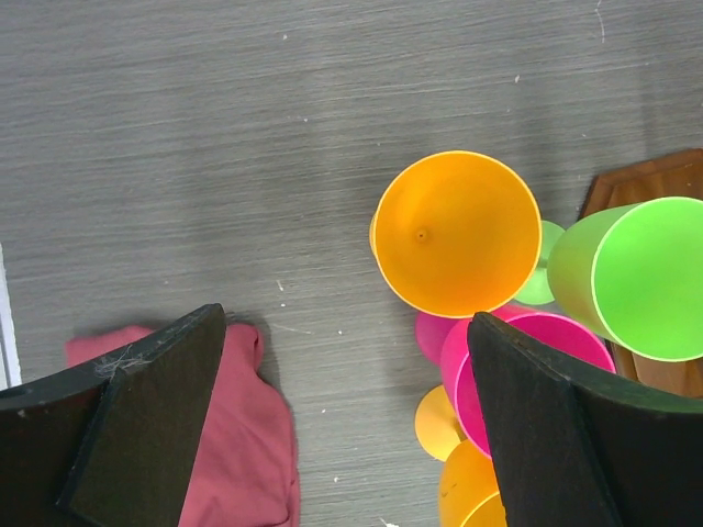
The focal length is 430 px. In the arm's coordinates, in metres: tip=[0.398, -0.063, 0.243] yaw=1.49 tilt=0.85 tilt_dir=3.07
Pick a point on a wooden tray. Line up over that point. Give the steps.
Wooden tray: pixel (674, 175)
Going straight down, the gripper lands at: (350, 277)
Offset right in the image ~ 0.273 m
Offset up in the image ~ 0.091 m
Image right, in the arm's axes = (cos(yaw), sin(yaw)) = (cos(1.49), sin(1.49)) = (0.081, 0.997)
Image up, in the arm's axes = (-sin(yaw), cos(yaw)) = (-0.997, 0.081)
Move = offset right * image right + offset up * image up = 0.273 * (0.081, 0.997) + 0.091 * (-0.997, 0.081) = (-0.069, 0.280) m
New position = tip + move = (0.398, -0.063) + (-0.069, 0.280) = (0.329, 0.217) m
Length of the move = sqrt((-0.069)**2 + 0.280**2) = 0.288 m
Lined up before the move (within 0.02 m)? 0.288 >= 0.02, so no
